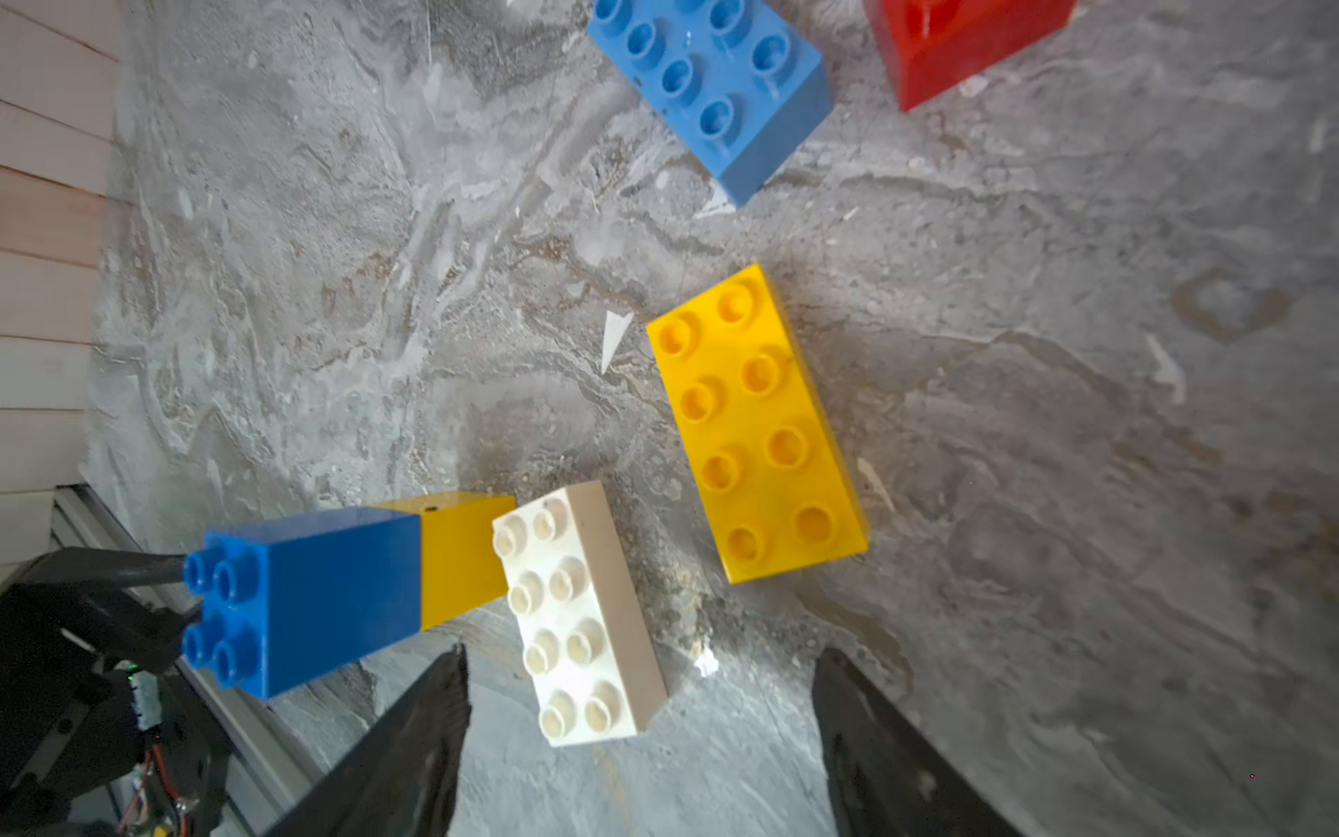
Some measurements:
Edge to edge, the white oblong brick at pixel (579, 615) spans 3.6 centimeters.
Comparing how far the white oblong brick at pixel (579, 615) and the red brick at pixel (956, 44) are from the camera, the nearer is the red brick.
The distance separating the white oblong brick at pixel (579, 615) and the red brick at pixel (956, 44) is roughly 15.1 centimeters.
